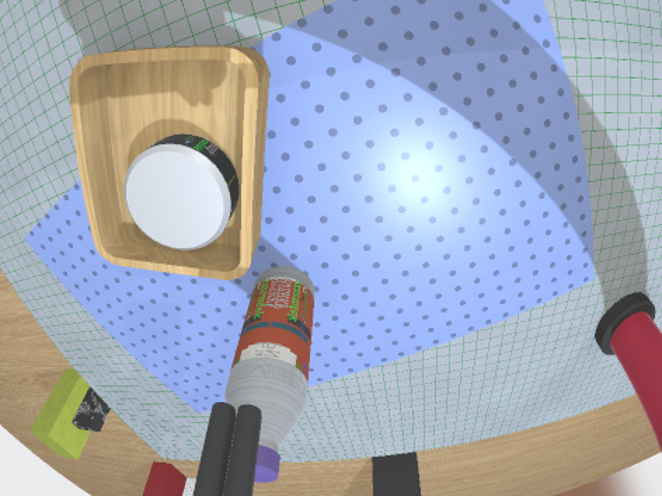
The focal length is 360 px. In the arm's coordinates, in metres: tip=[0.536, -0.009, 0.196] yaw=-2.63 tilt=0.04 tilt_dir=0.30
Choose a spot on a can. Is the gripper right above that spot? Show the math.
Can: pixel (181, 191)
Where the gripper would land: (291, 188)
Error right in the picture: about -0.073 m
Error up in the picture: about 0.012 m
Picture right, in the arm's axes = (cos(yaw), sin(yaw)) = (cos(-2.63), sin(-2.63)) = (-0.872, -0.490)
Picture up, in the arm's axes = (-sin(yaw), cos(yaw)) = (0.490, -0.872)
Move = error right * picture right + error up * picture up = -0.073 * (-0.872, -0.490) + 0.012 * (0.490, -0.872) = (0.070, 0.025) m
Goal = tip + move = (0.536, -0.009) + (0.070, 0.025) = (0.606, 0.016) m
Distance to move = sqrt(0.070^2 + 0.025^2) = 0.074 m
Lined up (within 0.02 m)? 0.074 >= 0.02, so no
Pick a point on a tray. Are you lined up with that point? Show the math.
Tray: pixel (159, 111)
Where the gripper would land: (291, 188)
Error right in the picture: about -0.099 m
Error up in the picture: about 0.064 m
Picture right, in the arm's axes = (cos(yaw), sin(yaw)) = (cos(-2.63), sin(-2.63)) = (-0.872, -0.490)
Picture up, in the arm's axes = (-sin(yaw), cos(yaw)) = (0.490, -0.872)
Move = error right * picture right + error up * picture up = -0.099 * (-0.872, -0.490) + 0.064 * (0.490, -0.872) = (0.118, -0.007) m
Goal = tip + move = (0.536, -0.009) + (0.118, -0.007) = (0.654, -0.016) m
Distance to move = sqrt(0.118^2 + (-0.007)^2) = 0.118 m
Lined up (within 0.02 m)? 0.118 >= 0.02, so no
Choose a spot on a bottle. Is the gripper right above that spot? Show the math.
Bottle: pixel (274, 360)
Where the gripper would land: (291, 188)
Error right in the picture: about -0.001 m
Error up in the picture: about -0.074 m
Picture right, in the arm's axes = (cos(yaw), sin(yaw)) = (cos(-2.63), sin(-2.63)) = (-0.872, -0.490)
Picture up, in the arm's axes = (-sin(yaw), cos(yaw)) = (0.490, -0.872)
Move = error right * picture right + error up * picture up = -0.001 * (-0.872, -0.490) + (-0.074) * (0.490, -0.872) = (-0.035, 0.065) m
Goal = tip + move = (0.536, -0.009) + (-0.035, 0.065) = (0.501, 0.056) m
Distance to move = sqrt((-0.035)^2 + 0.065^2) = 0.074 m
Lined up (within 0.02 m)? 0.074 >= 0.02, so no
